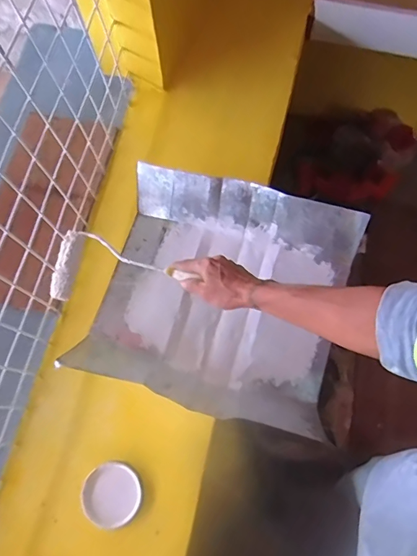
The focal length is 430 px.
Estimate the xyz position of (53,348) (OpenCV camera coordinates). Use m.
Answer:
(-0.266, 0.122, 0.745)

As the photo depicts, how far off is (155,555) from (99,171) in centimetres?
65.0

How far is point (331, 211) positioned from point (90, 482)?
1.877 ft

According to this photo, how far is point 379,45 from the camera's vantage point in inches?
38.41

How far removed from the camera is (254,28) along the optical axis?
3.738 ft

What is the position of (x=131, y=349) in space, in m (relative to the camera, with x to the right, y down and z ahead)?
(-0.127, 0.119, 0.712)

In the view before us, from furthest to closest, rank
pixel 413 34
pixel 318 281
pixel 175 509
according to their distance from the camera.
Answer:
1. pixel 413 34
2. pixel 318 281
3. pixel 175 509

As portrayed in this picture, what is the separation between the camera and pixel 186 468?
71.0cm

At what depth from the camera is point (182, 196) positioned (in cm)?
75.9

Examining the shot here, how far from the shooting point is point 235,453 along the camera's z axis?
124.1cm

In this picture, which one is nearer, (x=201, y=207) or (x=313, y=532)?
(x=201, y=207)

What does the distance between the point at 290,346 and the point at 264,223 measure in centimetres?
21.7

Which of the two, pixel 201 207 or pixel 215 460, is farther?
pixel 215 460

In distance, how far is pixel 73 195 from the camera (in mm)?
818

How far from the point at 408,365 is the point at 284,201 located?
1.236ft

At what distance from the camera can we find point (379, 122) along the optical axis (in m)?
1.588

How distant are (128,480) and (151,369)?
6.78 inches

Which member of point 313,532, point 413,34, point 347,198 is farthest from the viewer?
point 347,198

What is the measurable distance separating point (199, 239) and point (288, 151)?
90.1cm

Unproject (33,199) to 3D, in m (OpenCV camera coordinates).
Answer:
(-0.333, -0.149, 0.840)

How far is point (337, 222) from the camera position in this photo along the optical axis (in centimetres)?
70.5

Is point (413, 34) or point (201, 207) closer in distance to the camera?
point (201, 207)

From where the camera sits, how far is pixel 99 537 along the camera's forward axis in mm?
641
